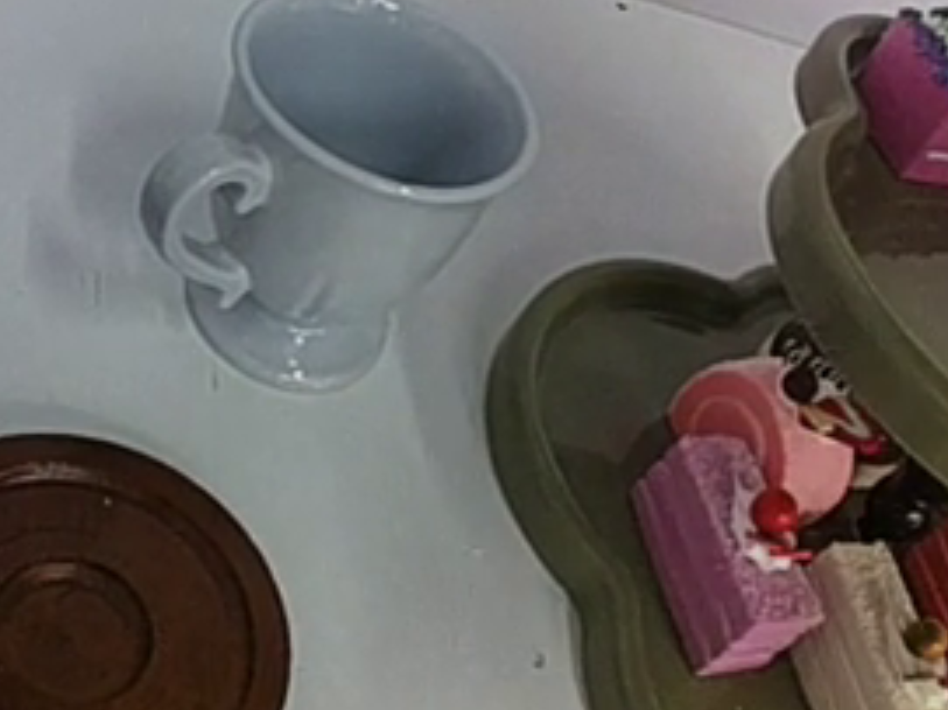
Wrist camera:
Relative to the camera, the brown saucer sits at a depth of 27.8 cm.
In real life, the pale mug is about 11.6 cm long.
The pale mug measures 7.1 cm across.
